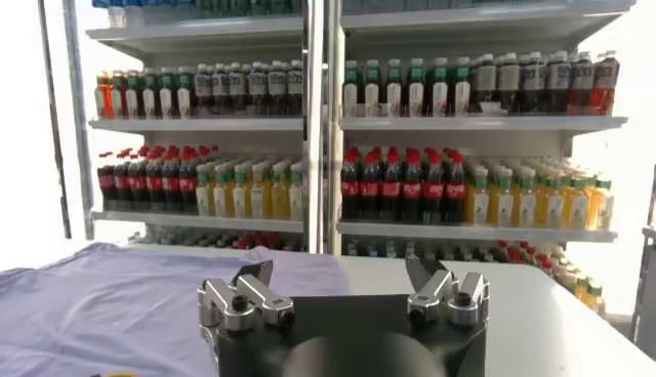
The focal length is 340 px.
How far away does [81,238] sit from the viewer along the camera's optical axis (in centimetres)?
215.6

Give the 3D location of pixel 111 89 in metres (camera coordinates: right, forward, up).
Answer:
(-0.851, 1.302, 0.397)

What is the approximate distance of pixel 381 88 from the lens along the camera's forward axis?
45.20 inches

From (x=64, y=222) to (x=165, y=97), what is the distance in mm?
610

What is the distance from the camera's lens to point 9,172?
87.91 inches

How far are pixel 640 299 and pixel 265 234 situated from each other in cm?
119.9

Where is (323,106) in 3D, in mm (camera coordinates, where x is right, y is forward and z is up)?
(-26, 1070, 272)

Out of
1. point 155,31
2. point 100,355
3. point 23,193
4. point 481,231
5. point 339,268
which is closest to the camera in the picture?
point 100,355

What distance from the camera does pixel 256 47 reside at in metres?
1.428

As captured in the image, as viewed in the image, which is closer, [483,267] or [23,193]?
[483,267]

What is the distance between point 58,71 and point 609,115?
2702 mm

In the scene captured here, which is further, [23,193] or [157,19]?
[23,193]

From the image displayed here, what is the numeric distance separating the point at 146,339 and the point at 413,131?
122.5cm

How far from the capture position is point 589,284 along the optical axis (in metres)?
1.068

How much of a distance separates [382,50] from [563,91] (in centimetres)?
65.9

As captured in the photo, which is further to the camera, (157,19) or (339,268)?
(157,19)

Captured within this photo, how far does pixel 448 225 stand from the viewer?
3.643 feet

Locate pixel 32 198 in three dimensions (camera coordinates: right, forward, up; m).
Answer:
(-1.989, 2.239, -0.038)

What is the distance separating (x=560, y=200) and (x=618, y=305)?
450mm

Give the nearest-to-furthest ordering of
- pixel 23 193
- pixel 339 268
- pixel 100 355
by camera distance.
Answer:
pixel 100 355 → pixel 339 268 → pixel 23 193

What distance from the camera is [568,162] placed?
1234mm

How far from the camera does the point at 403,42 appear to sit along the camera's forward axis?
1328mm

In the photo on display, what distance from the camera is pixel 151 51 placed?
1.568m
